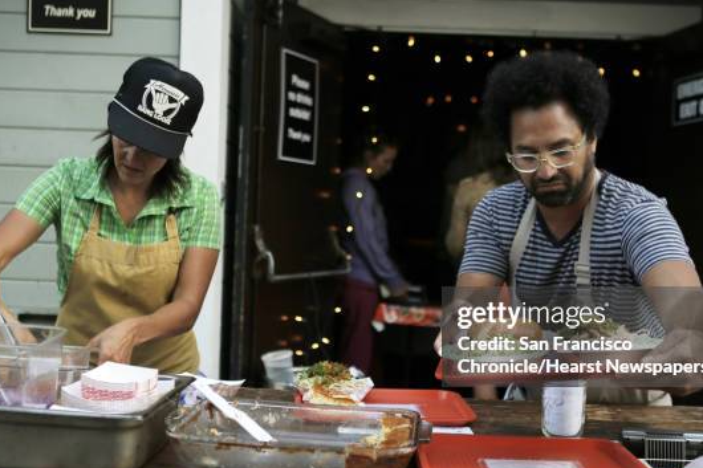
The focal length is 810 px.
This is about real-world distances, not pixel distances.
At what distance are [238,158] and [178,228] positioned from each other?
6.25ft

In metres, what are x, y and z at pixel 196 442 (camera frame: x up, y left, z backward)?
(-0.41, 0.31, -1.61)

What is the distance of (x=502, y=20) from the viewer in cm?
518

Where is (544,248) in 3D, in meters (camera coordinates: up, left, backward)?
(-0.04, -0.59, -2.44)

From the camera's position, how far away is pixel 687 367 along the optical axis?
1790mm

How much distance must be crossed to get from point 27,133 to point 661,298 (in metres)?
3.20

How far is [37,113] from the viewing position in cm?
406

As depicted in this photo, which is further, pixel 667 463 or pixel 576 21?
pixel 576 21

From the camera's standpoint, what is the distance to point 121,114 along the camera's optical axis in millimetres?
2345

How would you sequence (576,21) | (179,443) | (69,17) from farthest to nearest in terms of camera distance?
(576,21)
(69,17)
(179,443)

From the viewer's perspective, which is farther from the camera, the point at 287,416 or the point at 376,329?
the point at 376,329

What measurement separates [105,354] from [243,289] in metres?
2.21

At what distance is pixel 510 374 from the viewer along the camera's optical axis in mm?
1861

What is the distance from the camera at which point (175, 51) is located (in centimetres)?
404

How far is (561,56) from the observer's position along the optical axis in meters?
2.52

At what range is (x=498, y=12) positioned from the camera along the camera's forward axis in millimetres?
5195

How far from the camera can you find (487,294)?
2.41 m

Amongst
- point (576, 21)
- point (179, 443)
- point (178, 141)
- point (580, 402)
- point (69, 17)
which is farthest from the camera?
point (576, 21)

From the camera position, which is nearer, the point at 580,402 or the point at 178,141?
the point at 580,402

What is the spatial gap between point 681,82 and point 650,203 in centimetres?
313

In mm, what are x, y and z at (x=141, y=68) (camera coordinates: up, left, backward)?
(486, 617, -2391)

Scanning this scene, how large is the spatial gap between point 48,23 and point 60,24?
60 mm

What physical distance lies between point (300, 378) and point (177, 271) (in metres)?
0.66
